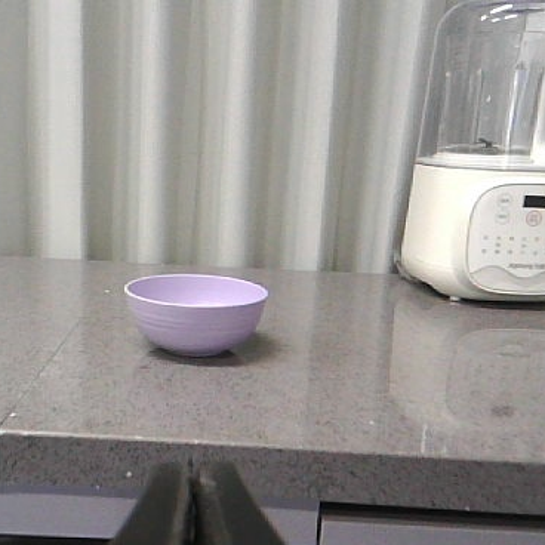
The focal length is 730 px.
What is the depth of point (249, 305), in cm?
65.1
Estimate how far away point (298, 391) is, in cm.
59.4
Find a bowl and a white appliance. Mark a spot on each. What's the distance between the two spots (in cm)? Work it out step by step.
Bowl: pixel (191, 314), depth ≈ 63.0 cm
White appliance: pixel (498, 230), depth ≈ 85.9 cm
Difference across the image ≈ 36.9 cm
Depth difference = 85.9 - 63.0 = 22.9 cm
Total distance = √(difference across the image² + depth difference²) = √(36.9² + 22.9²) = 43.4 cm
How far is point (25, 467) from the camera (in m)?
0.51
